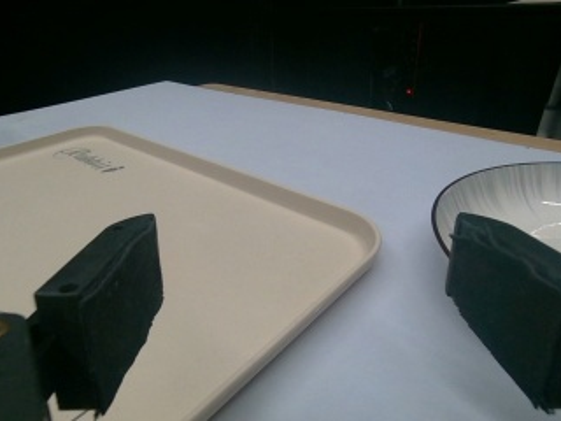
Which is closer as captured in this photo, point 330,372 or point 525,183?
point 330,372

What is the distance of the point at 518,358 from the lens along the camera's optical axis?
0.243 ft

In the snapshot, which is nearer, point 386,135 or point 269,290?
point 269,290

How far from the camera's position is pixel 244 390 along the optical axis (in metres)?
0.150

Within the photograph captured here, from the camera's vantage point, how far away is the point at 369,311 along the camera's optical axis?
18.6cm

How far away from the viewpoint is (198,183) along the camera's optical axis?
1.010 ft

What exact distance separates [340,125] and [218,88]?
0.371m

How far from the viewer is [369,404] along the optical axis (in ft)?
0.473

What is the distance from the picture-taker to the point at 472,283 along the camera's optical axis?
0.086 m

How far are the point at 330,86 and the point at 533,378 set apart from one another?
65.23 inches

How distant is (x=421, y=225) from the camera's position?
9.82 inches

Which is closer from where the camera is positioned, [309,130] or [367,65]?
[309,130]

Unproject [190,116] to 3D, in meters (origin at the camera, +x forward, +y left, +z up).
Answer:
(0.493, 0.118, 0.122)

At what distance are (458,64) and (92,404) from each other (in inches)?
72.99

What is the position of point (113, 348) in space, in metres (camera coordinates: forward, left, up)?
(0.070, 0.031, -0.026)

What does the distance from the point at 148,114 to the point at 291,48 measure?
3.633 ft

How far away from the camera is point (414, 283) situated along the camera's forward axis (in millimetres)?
202

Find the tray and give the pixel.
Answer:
(165,237)
